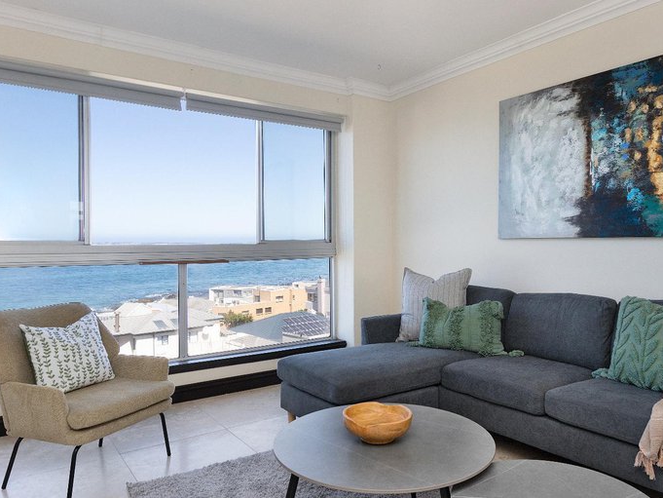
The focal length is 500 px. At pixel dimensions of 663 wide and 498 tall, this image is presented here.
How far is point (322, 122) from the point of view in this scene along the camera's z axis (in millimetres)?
4616

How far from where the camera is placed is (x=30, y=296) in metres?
3.52

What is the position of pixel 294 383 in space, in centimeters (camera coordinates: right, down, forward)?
(-23, 85, 319)

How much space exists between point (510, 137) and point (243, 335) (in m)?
2.71

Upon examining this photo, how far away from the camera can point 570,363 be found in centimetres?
298

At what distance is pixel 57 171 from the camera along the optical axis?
11.8ft

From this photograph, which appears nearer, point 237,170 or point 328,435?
point 328,435

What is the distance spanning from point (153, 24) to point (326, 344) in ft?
9.58

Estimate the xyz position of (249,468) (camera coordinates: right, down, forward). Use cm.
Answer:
(-43, 116, 269)

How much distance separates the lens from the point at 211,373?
13.3 feet

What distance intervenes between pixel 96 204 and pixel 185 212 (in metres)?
0.64

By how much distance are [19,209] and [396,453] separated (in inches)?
118

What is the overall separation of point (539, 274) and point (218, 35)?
113 inches

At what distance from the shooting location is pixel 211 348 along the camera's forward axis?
423 cm

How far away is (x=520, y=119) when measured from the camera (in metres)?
3.60

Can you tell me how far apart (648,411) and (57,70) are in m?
3.96

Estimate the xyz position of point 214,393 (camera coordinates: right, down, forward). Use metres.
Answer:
(-0.92, 1.15, 4.05)

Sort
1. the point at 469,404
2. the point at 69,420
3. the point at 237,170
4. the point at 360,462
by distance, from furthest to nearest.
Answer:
the point at 237,170 > the point at 469,404 > the point at 69,420 > the point at 360,462

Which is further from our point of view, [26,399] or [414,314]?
[414,314]

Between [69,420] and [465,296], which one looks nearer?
[69,420]

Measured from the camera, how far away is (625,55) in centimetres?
299

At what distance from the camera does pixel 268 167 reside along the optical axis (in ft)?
14.7

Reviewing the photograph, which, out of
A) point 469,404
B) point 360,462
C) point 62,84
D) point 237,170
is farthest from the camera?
point 237,170
